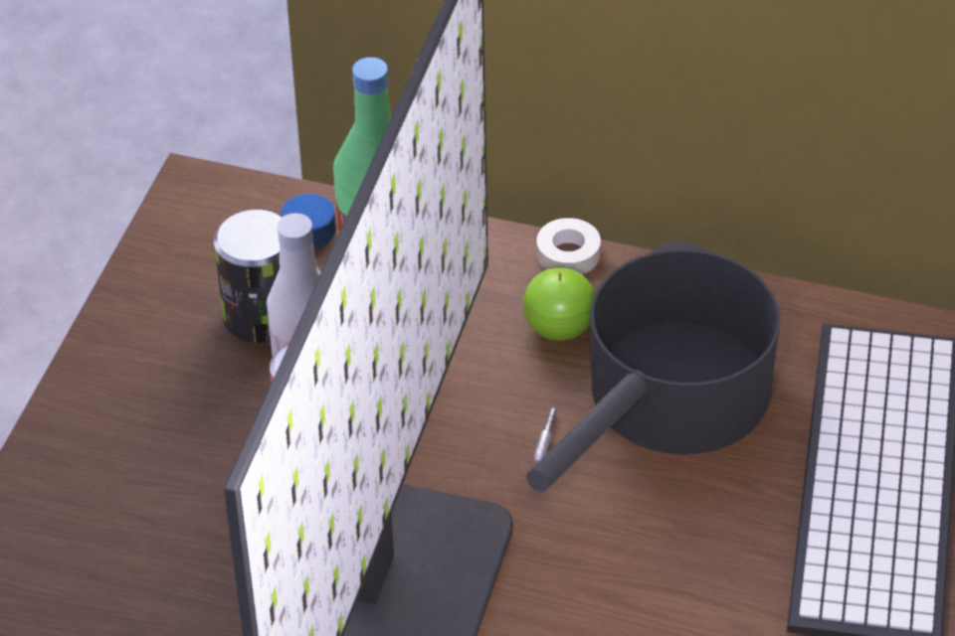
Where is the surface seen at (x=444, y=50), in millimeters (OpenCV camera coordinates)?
(-26, -211, 2124)

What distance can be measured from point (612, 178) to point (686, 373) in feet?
1.998

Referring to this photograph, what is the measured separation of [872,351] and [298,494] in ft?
2.440

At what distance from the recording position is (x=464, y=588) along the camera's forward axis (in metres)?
2.312

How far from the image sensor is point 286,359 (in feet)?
6.103

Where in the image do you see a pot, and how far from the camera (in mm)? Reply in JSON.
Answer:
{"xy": [678, 341], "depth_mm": 2519}

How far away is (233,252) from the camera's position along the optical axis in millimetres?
2459

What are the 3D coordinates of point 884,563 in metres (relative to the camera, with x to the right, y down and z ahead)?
(0.350, 0.211, 2.315)

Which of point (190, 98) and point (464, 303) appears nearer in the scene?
point (464, 303)

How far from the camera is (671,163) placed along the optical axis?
3.017 metres

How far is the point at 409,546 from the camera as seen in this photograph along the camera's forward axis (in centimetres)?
234.6

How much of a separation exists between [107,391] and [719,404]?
1.857ft

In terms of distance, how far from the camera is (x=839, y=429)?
2426 millimetres

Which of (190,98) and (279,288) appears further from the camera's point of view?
(190,98)

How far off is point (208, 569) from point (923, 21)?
968mm

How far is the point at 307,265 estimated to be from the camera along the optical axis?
91.64 inches

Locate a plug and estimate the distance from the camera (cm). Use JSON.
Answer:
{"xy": [545, 436], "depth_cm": 243.2}

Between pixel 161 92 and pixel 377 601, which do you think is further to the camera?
pixel 161 92

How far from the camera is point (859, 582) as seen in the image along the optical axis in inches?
90.58
